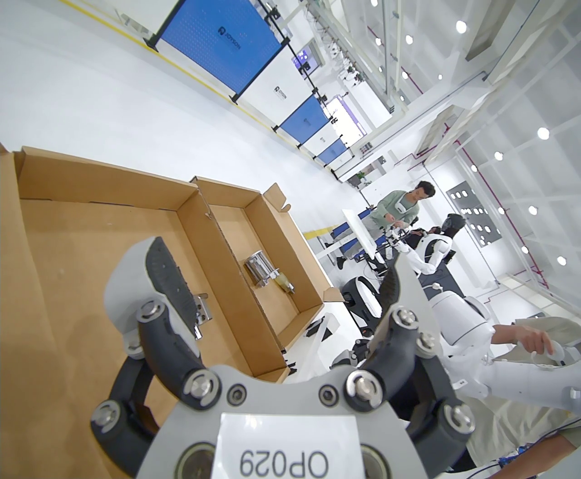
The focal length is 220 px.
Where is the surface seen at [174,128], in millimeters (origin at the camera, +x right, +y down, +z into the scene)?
(-858, -931, 1704)

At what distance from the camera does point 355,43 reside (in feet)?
16.482

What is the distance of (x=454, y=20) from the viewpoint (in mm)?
3352

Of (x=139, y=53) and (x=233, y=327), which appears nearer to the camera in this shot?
(x=233, y=327)

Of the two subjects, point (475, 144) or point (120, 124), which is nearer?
point (120, 124)

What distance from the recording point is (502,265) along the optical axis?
5818 mm

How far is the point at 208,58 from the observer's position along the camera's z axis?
2482mm

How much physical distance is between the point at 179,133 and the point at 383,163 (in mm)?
6427

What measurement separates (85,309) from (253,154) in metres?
2.809

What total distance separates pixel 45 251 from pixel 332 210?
454.3 cm

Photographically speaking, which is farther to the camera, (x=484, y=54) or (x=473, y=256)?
(x=473, y=256)

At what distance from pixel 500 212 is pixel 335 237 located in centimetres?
600.2

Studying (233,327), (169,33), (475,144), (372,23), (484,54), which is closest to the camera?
(233,327)

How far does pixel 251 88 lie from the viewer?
10.314 feet

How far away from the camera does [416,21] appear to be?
4069mm

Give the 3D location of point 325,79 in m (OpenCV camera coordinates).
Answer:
(1.132, -4.320, 5.513)

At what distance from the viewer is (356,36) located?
5.252 m

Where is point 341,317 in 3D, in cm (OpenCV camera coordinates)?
(19.8, 24.4, 72.2)

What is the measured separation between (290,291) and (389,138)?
6376mm

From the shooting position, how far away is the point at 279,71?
3094 millimetres

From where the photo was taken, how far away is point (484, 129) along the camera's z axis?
5.215 m

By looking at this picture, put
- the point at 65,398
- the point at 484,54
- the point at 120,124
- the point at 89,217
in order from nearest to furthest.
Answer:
the point at 65,398 → the point at 89,217 → the point at 120,124 → the point at 484,54

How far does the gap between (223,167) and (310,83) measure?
10.068ft
